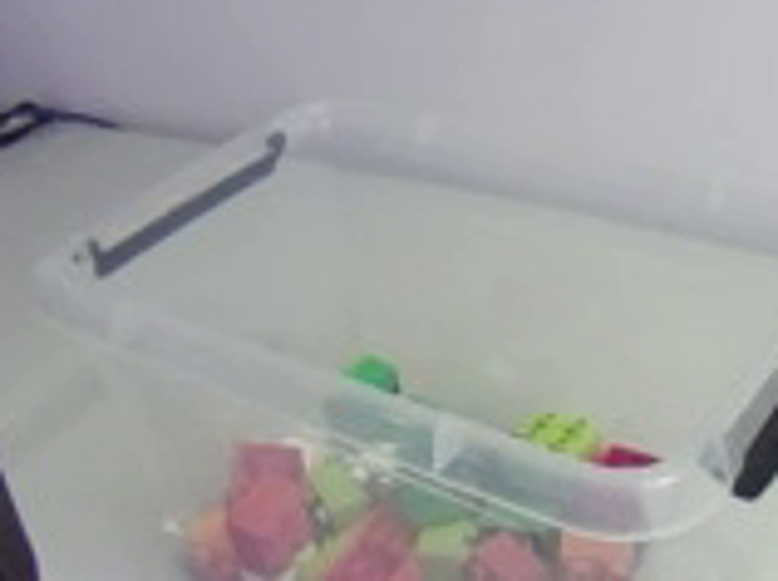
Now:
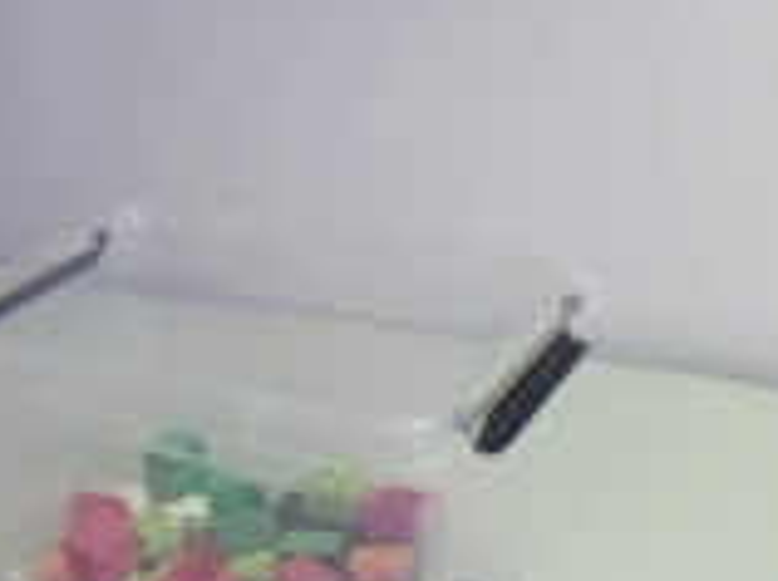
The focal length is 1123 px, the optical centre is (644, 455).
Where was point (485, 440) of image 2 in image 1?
[742, 483]
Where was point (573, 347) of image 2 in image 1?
out of view
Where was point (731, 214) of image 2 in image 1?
out of view
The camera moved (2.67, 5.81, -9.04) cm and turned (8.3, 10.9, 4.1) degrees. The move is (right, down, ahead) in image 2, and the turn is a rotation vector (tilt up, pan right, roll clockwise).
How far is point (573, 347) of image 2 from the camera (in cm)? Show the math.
Same point in image 1: out of view, so can't triangulate
Depth ≈ 48.6 cm
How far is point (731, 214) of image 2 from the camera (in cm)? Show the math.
Same point in image 1: out of view, so can't triangulate
Depth ≈ 77.2 cm
